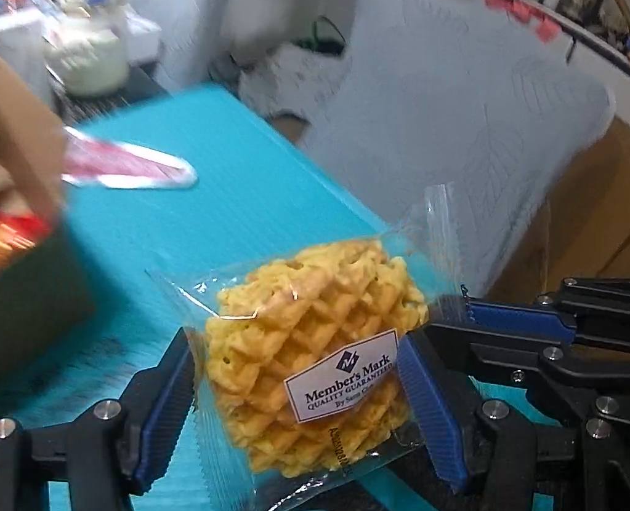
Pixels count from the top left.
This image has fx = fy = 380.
farther from camera: the spot at pixel [366, 172] or the spot at pixel [218, 169]? Reply in plain English.
Farther: the spot at pixel [366, 172]
The spot at pixel [159, 434] vs the spot at pixel [433, 266]: is the first one nearer the camera?
yes
How far away from the viewer does the spot at pixel [159, 193] sit? Reply in plain English.
Estimated at 11.5 in.
What depth would a depth sensor at the camera report for the spot at pixel [72, 144]? Reply in plain English.
The spot at pixel [72, 144] sits about 11.5 in away.
In this picture, how far from the camera is the spot at pixel [207, 427]? Reply in plain English.
The depth is 4.7 in.
